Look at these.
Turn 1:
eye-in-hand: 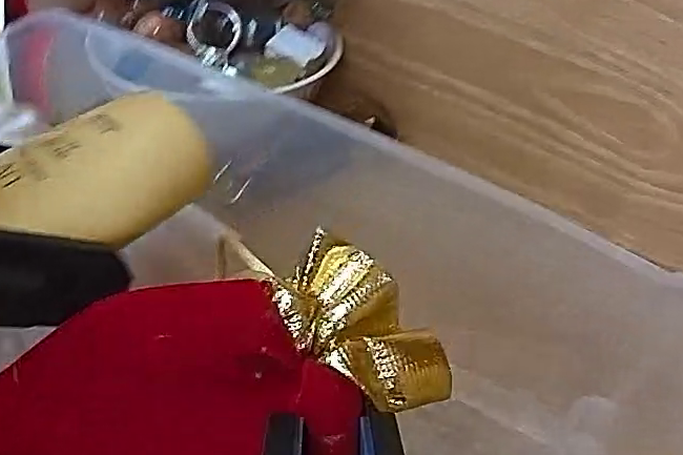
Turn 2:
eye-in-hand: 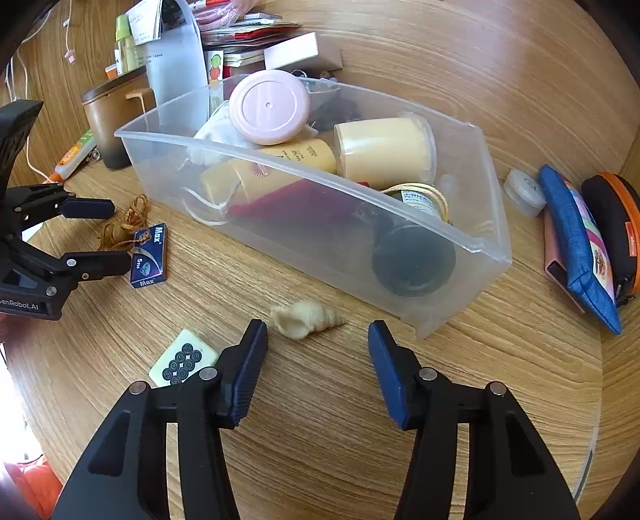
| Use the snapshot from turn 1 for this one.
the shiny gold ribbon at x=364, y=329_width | 2 centimetres |
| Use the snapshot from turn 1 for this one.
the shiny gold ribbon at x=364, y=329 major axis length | 4 centimetres |
